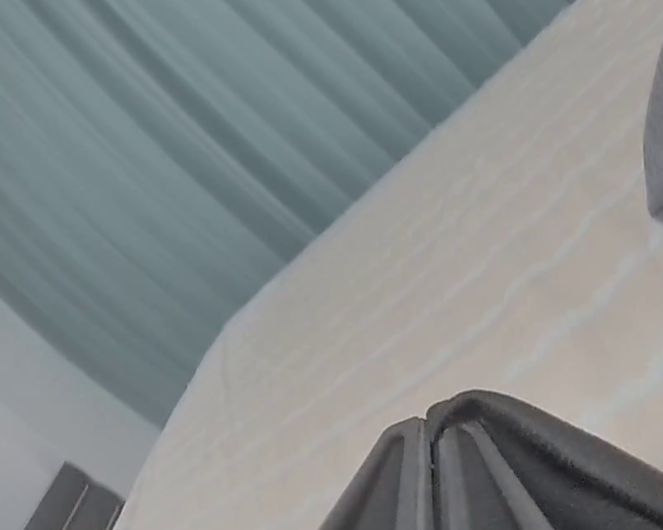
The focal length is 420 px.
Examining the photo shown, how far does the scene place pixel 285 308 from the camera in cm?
96.1

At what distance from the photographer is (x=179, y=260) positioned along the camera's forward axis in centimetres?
178.4

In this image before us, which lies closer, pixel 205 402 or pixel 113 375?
pixel 205 402

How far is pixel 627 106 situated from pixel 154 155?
61.96 inches

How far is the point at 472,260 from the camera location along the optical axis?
0.436 meters

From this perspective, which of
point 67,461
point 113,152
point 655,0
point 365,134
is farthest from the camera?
point 67,461

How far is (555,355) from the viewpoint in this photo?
260 mm

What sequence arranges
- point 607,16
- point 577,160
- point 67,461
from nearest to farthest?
point 577,160
point 607,16
point 67,461

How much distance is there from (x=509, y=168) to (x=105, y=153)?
159.9 centimetres

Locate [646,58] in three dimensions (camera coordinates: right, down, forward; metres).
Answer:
(0.365, -0.237, 0.373)

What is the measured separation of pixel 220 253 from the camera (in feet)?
5.662

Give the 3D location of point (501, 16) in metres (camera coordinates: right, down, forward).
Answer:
(0.501, -0.757, 1.092)

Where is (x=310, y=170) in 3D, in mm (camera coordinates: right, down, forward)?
(-78, -326, 1478)

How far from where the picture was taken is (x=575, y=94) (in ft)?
1.581

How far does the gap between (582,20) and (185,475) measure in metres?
1.125

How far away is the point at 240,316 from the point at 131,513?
64.7 cm

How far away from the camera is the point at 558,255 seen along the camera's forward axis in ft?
1.052

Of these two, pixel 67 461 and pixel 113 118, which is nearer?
pixel 113 118

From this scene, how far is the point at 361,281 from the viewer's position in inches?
26.71

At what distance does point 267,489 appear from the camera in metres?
0.466

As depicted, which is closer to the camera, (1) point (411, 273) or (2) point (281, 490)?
(2) point (281, 490)

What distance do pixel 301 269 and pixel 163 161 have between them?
2.685ft

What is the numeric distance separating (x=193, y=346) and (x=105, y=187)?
0.810 meters
